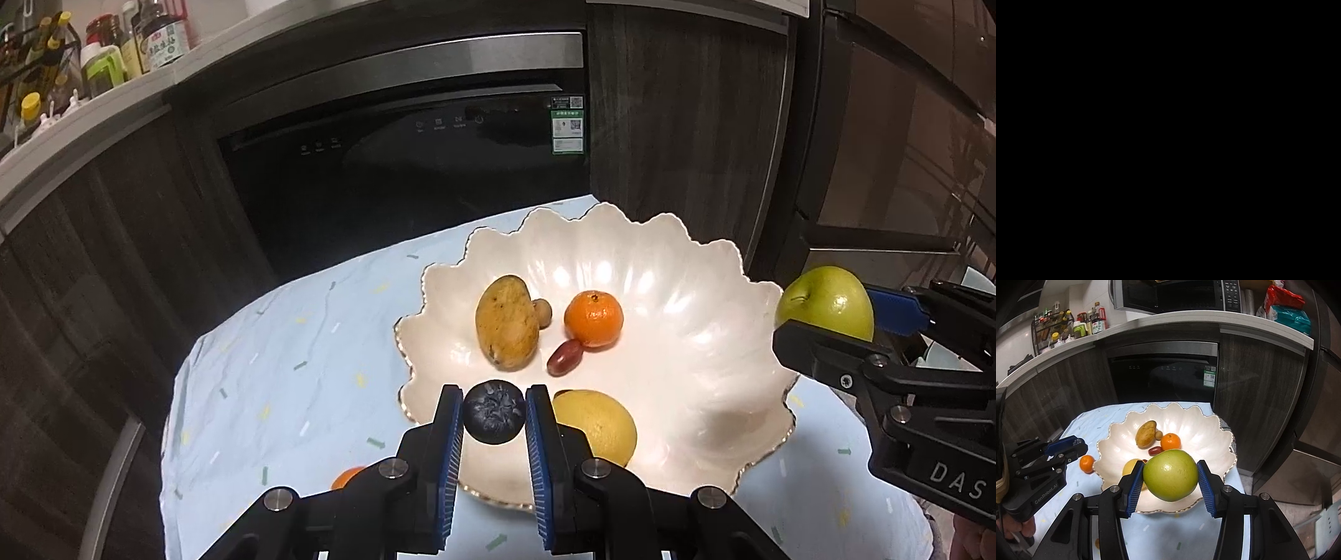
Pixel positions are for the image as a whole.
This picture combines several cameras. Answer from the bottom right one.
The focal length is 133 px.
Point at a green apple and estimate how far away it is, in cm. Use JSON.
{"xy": [1171, 475], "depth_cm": 9.2}
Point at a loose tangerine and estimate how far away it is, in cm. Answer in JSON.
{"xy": [1087, 463], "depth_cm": 26.4}
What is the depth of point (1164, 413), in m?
0.362
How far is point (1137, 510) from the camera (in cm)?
15.4
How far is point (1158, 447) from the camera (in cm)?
30.1
